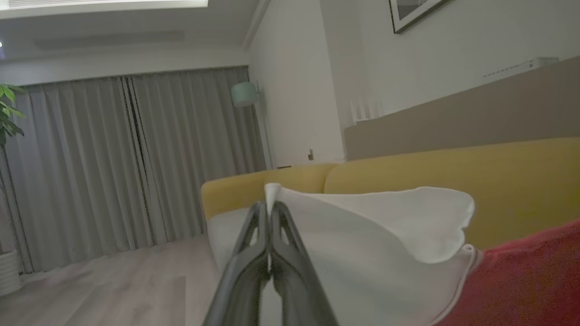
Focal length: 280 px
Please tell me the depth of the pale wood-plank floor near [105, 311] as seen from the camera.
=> The depth is 1.51 m.
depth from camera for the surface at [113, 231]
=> That's 2.94 m.
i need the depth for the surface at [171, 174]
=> Close to 3.21 m.
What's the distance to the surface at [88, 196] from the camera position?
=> About 2.89 m.
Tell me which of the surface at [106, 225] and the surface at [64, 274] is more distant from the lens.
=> I think the surface at [106, 225].
